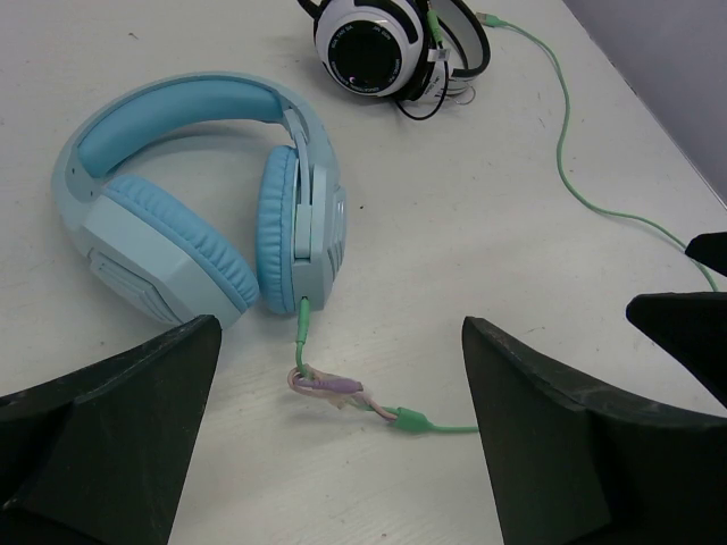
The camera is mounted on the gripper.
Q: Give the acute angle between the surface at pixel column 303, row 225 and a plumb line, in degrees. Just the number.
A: 74
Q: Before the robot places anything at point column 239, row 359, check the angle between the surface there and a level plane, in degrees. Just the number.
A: 0
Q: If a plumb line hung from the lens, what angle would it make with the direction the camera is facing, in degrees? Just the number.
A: 31
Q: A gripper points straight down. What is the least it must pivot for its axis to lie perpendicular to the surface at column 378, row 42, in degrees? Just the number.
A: 85
